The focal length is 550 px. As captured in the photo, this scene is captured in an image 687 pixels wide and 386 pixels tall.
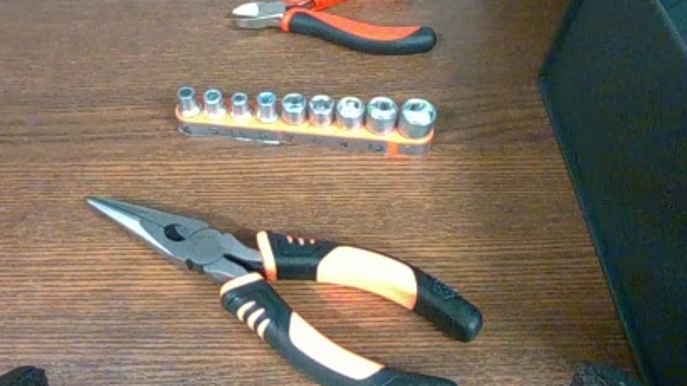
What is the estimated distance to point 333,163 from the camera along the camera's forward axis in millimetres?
256

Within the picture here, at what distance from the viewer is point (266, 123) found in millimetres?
253

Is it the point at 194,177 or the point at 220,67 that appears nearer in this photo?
the point at 194,177

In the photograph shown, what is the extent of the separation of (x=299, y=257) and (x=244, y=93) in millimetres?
110

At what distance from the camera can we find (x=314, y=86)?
28.3 centimetres

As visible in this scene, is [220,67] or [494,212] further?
[220,67]

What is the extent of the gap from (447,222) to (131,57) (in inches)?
7.46

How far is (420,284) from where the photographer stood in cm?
20.4

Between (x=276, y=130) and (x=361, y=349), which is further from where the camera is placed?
(x=276, y=130)

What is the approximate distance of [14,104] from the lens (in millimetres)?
270

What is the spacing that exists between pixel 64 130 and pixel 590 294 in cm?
25.0

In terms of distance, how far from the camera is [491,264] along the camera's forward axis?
22.9 cm

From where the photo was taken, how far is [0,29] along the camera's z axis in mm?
302

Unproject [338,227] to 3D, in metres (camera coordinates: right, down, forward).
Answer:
(-0.002, 0.015, 0.236)

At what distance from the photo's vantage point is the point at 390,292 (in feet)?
0.683

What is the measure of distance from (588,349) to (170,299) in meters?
0.163

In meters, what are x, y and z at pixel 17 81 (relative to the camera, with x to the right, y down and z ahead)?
(-0.173, -0.059, 0.279)

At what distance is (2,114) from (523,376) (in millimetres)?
269

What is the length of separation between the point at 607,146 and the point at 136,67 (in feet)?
0.761

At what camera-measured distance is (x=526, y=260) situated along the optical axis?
23.0cm

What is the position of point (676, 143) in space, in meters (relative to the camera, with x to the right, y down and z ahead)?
(0.114, -0.017, 0.193)

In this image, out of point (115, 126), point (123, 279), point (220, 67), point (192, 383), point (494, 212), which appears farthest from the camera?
point (220, 67)

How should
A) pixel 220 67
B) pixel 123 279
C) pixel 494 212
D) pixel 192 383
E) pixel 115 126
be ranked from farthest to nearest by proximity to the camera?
pixel 220 67
pixel 115 126
pixel 494 212
pixel 123 279
pixel 192 383
